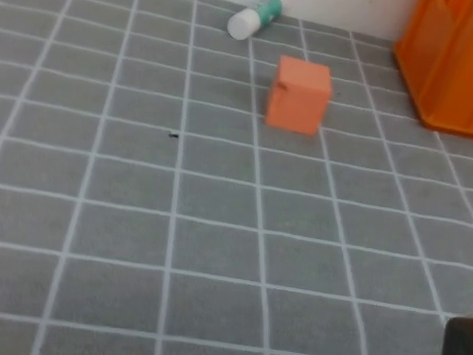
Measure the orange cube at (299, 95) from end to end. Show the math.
Real size ≈ 4.9 cm
Opposite edges: (290, 130), (308, 62)
Apparent size = √((308 − 290)² + (130 − 62)²) = 70 px
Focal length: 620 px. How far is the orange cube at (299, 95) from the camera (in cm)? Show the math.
Distance = focal length × real size / apparent size = 620 × 4.9 / 70 = 43.4 cm
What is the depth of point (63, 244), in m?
0.31
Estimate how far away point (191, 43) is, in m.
0.50
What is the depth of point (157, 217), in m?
0.34
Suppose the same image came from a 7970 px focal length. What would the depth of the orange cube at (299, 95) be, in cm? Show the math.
Distance = focal length × real size / apparent size = 7970 × 4.9 / 70 = 557.9 cm
